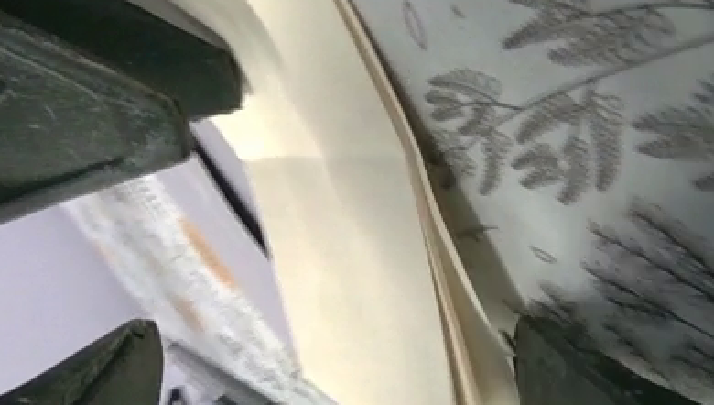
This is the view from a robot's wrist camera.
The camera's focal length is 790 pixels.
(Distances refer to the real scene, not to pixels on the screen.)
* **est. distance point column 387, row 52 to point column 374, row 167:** 3cm.
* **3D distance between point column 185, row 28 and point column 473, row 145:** 9cm.
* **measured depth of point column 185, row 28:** 19cm.
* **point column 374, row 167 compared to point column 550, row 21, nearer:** Point column 550, row 21.
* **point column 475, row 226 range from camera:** 14cm.
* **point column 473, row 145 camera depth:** 13cm.
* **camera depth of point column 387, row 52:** 13cm.
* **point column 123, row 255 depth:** 64cm.
